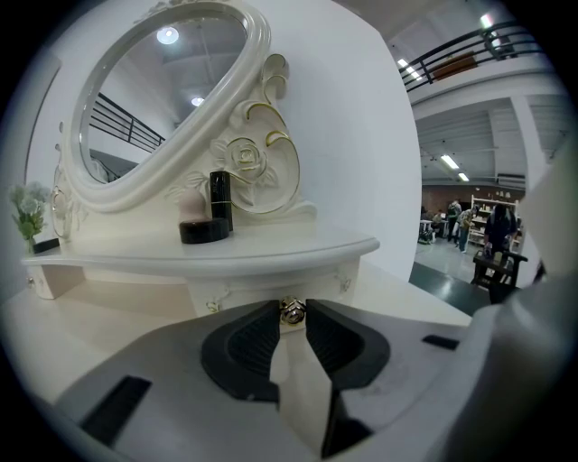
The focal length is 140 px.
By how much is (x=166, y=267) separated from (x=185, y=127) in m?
0.201

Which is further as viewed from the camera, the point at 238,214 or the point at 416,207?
the point at 416,207

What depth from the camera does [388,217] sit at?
0.384m

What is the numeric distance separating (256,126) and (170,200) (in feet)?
0.579

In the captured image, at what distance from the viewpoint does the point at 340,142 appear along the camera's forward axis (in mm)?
293

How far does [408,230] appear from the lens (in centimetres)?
42.9

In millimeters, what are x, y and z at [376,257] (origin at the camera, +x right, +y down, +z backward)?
(278, 84, -397)

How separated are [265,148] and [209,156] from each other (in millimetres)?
87

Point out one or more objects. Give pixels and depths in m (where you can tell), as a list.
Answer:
- drawer (257, 291): 0.104 m
- round black compact (203, 232): 0.111 m
- small plant (29, 207)
- oval mirror (163, 91)
- black tube (221, 194): 0.150 m

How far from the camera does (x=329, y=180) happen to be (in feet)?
1.002

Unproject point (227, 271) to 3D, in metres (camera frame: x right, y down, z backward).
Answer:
(-0.038, 0.024, -0.076)

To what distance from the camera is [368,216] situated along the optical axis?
14.05 inches

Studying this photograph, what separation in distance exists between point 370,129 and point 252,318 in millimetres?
498

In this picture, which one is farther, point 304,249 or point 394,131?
point 394,131

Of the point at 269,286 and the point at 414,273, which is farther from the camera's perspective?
the point at 414,273

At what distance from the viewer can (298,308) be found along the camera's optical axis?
0.323 ft

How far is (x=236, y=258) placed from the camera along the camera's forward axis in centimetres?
8.0

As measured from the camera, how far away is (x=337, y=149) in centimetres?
29.5
